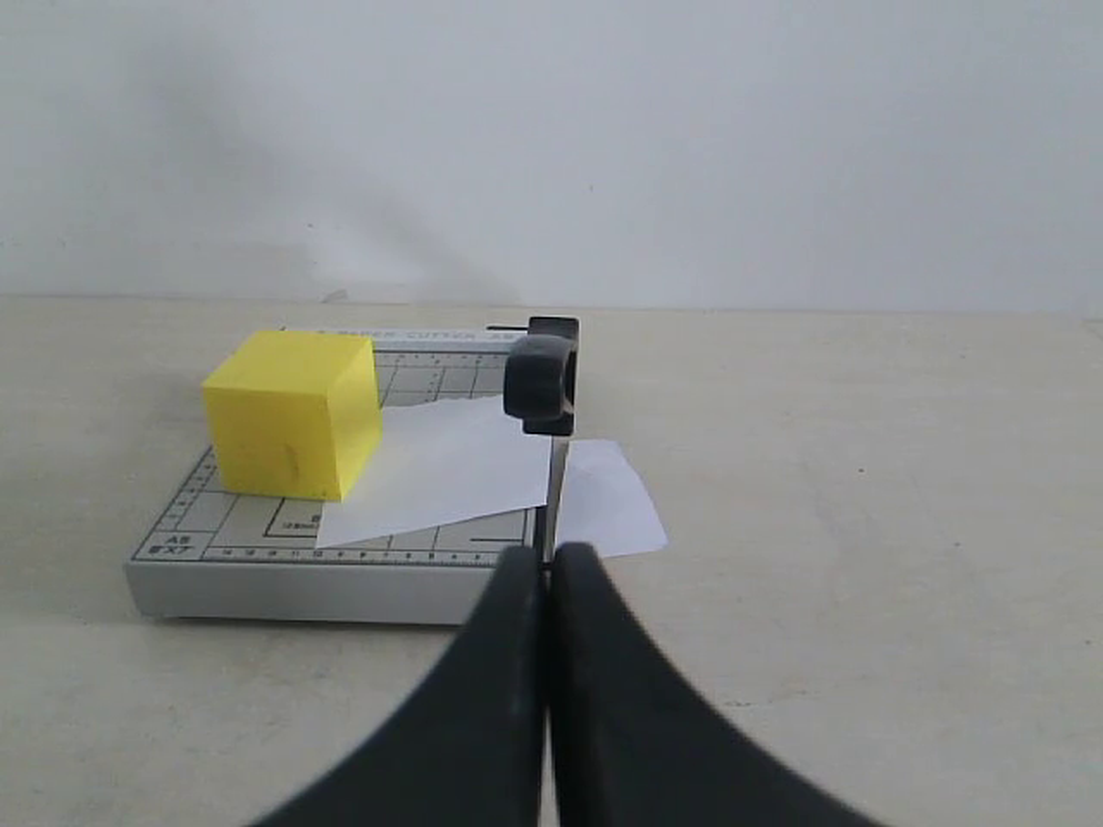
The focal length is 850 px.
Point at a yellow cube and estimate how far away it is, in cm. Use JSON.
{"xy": [293, 404], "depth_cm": 38.7}
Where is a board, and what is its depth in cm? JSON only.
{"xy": [219, 555], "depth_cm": 38.0}
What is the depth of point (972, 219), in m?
0.64
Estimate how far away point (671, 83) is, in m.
0.60
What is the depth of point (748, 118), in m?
0.61
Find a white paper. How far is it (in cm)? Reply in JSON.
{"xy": [607, 509], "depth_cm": 46.3}
